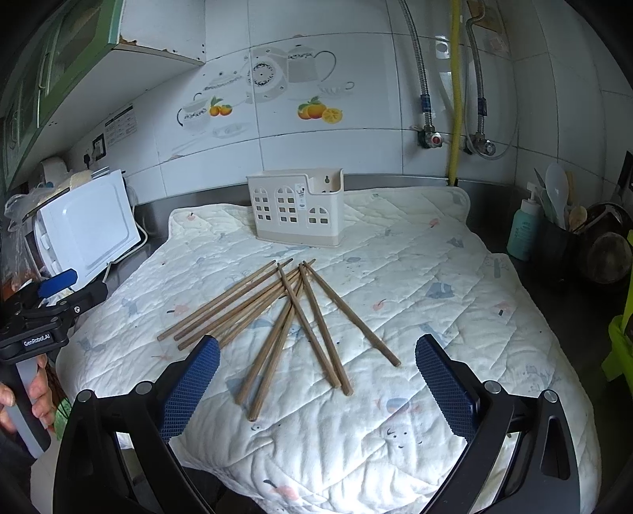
Can you tell me whether point column 142, row 225 or point column 158, row 357 is closer to the camera? Point column 158, row 357.
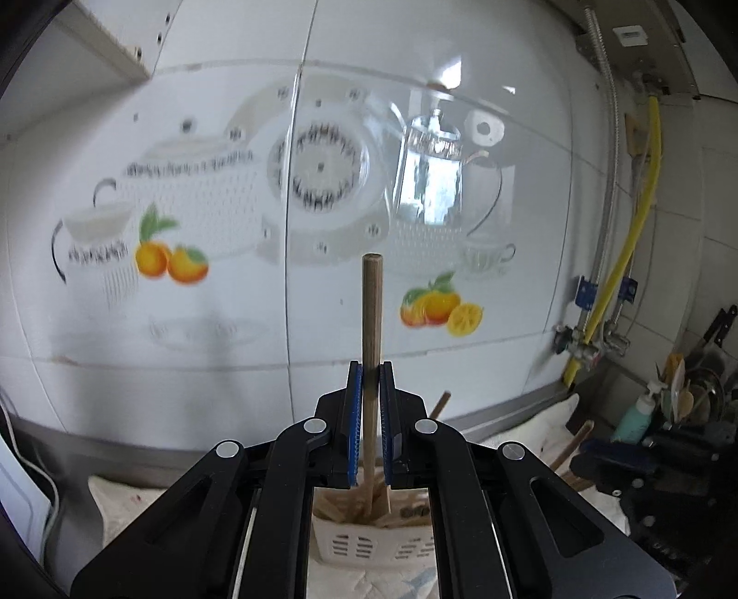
Can you tell me whether point column 449, row 117 or point column 307, row 441 is closer to the camera? Point column 307, row 441.
